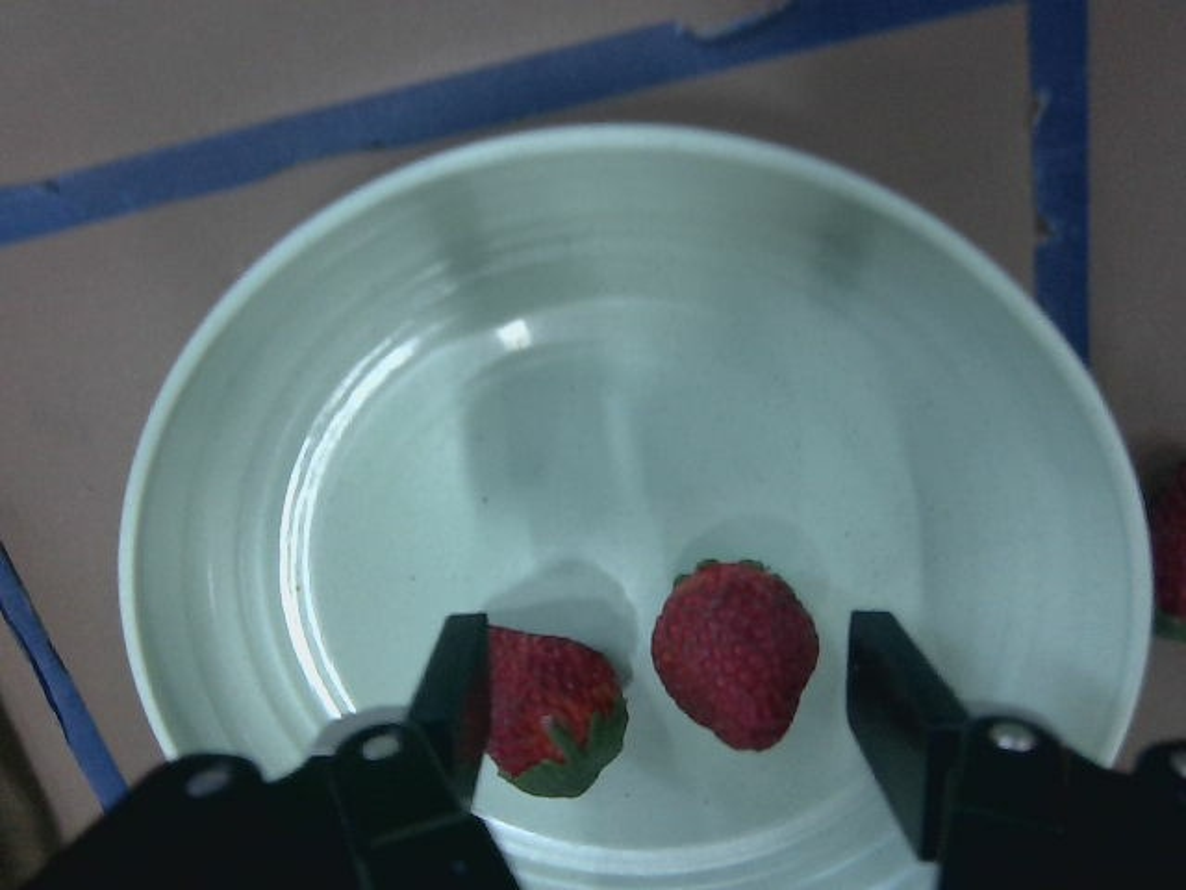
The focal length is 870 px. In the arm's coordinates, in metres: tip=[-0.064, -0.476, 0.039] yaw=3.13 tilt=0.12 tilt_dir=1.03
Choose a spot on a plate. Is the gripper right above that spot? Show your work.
Plate: at (562, 366)
Spot straight below the gripper: (670, 619)
Error right in the image: about -0.021 m
Error up in the image: about 0.049 m
Image right, in the arm's axes = (cos(yaw), sin(yaw)) = (cos(3.13), sin(3.13)) = (-1.000, 0.012)
Image up, in the arm's axes = (-sin(yaw), cos(yaw)) = (-0.012, -1.000)
Move = error right * image right + error up * image up = -0.021 * (-1.000, 0.012) + 0.049 * (-0.012, -1.000) = (0.020, -0.049) m
Target = tip + move = (-0.064, -0.476) + (0.020, -0.049) = (-0.044, -0.525) m
Distance to move = sqrt(0.020^2 + (-0.049)^2) = 0.053 m
Lined up (within 0.02 m)? 0.053 >= 0.02, so no
